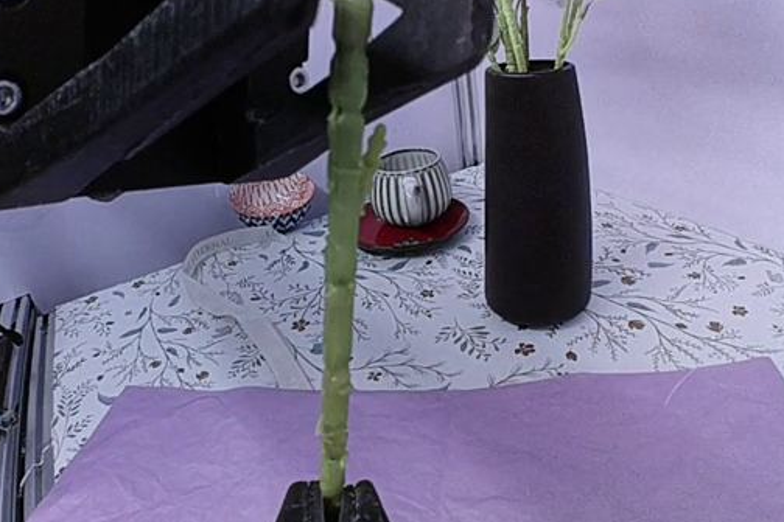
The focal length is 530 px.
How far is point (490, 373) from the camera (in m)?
0.385
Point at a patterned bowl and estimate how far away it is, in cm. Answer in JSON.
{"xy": [280, 202], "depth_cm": 69.8}
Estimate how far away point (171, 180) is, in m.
0.121
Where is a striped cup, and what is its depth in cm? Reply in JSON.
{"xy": [411, 187], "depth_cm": 57.8}
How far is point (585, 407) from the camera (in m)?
0.326
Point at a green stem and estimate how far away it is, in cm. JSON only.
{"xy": [352, 171], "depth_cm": 7.3}
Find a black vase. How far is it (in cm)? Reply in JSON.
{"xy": [539, 215], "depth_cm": 38.5}
